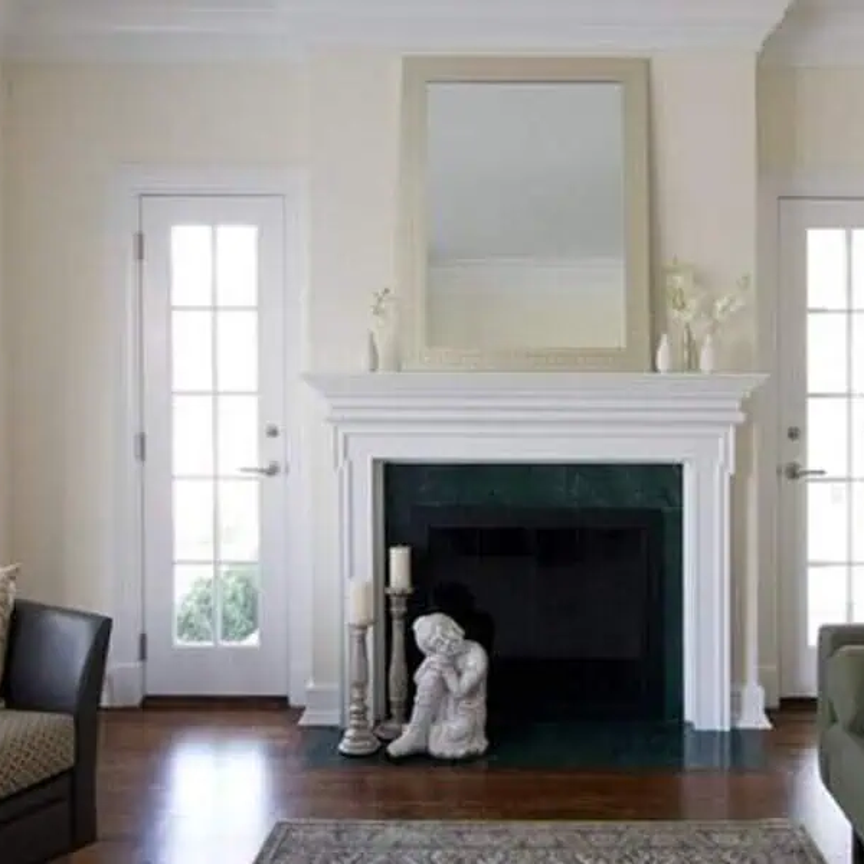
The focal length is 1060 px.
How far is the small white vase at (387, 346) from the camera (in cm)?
410.5
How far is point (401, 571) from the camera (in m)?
3.885
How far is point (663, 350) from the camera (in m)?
4.031
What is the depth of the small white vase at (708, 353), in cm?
403.9
